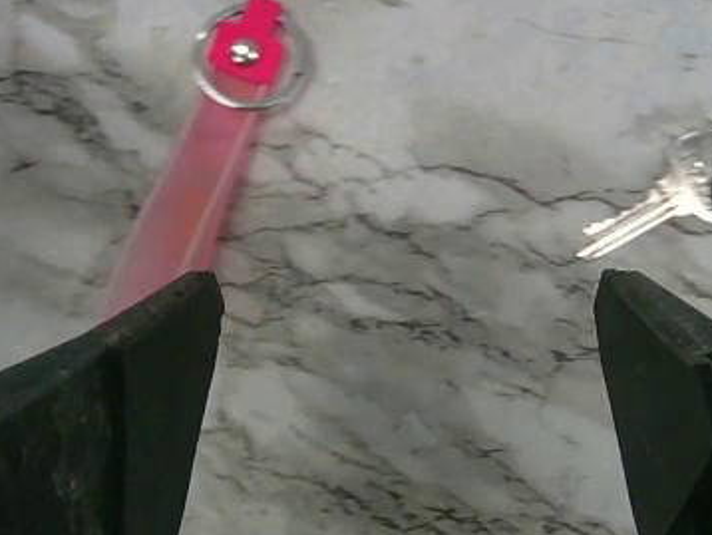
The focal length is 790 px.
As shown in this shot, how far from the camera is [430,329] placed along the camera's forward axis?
0.21 meters

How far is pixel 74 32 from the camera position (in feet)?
0.73

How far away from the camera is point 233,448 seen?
21.9cm

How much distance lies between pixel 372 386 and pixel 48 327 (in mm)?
90

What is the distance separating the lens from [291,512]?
21.7 cm

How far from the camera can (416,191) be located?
8.31 inches

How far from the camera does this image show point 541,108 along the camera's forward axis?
0.21m

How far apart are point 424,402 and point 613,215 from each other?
0.233 ft

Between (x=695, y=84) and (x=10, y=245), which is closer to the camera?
(x=695, y=84)

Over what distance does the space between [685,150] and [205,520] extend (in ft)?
0.53

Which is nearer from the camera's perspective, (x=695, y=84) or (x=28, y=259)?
(x=695, y=84)

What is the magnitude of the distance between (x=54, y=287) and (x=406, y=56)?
0.379 feet

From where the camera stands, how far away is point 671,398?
0.337ft

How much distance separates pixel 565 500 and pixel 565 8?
13.2 centimetres

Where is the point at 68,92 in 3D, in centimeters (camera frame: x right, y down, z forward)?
(-8.0, -4.9, 22.4)

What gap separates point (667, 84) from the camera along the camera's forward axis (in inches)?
7.91

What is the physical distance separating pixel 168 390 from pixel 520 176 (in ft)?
0.39

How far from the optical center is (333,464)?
0.21 metres

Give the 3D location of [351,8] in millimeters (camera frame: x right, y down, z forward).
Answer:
(-1, -72, 213)

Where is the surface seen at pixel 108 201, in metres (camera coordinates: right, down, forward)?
(-0.068, -0.018, 0.223)
